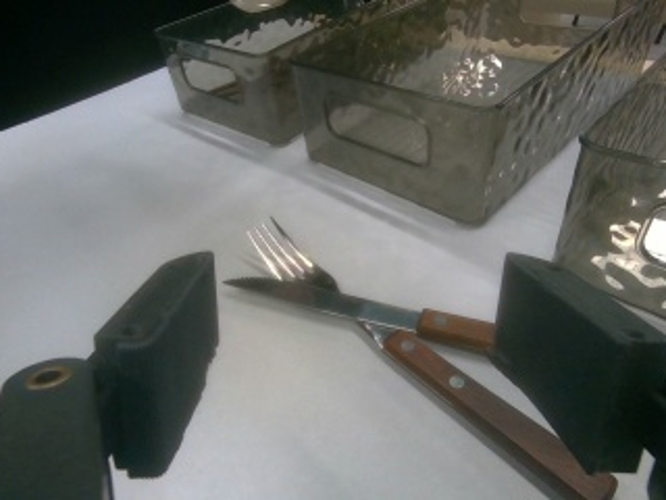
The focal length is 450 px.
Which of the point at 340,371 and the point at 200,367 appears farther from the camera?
the point at 340,371

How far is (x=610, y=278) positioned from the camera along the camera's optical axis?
215mm

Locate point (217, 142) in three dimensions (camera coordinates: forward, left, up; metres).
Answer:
(0.392, 0.101, 0.094)

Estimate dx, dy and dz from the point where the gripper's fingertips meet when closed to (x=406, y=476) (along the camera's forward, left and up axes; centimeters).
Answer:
(6.0, -2.3, -7.9)

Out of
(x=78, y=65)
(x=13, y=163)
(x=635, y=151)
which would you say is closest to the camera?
(x=635, y=151)

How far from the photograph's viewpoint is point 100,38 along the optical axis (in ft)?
2.799

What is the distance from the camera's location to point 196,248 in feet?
0.943

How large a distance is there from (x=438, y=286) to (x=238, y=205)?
154 millimetres

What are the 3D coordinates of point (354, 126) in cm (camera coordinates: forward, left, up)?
(29.2, -1.4, 8.0)

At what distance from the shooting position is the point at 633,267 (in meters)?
0.204

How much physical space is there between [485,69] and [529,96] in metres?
0.219

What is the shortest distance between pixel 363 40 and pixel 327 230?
163mm

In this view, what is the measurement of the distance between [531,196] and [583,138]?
0.334ft

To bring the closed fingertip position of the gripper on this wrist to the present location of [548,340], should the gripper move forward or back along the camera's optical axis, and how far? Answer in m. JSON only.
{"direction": "back", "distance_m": 0.028}

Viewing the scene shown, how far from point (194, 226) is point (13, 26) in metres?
0.809

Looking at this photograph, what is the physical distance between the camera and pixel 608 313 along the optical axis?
7.5cm

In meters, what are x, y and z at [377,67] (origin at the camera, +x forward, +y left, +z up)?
(0.372, -0.036, 0.149)

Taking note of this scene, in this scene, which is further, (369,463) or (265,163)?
(265,163)

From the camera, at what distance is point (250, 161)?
0.362 meters

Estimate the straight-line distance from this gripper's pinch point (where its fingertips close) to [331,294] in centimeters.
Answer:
12.4

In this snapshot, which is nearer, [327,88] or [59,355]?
[59,355]

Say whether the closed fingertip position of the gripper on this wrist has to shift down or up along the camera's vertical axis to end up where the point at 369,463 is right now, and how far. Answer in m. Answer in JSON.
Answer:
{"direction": "down", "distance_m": 0.077}

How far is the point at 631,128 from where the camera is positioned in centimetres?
24.9

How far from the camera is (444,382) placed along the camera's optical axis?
0.189m

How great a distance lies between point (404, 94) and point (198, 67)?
0.218 metres

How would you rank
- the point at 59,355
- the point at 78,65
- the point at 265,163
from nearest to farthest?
the point at 59,355 → the point at 265,163 → the point at 78,65

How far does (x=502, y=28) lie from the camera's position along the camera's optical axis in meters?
0.450
